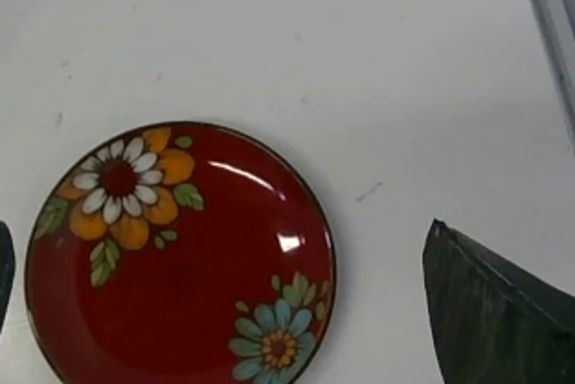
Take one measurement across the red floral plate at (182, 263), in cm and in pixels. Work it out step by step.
Real size ≈ 15.8 cm
Edge pixels: (26, 277), (333, 277)
Apparent size = 333 - 26 = 307 px
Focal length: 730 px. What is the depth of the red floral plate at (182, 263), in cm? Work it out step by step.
Depth = focal length × real size / apparent size = 730 × 15.8 / 307 = 37.6 cm
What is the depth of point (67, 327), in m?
0.369
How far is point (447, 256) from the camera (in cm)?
13.2
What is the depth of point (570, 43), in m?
0.442
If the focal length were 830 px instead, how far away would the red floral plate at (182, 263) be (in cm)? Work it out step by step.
Depth = focal length × real size / apparent size = 830 × 15.8 / 307 = 42.7 cm
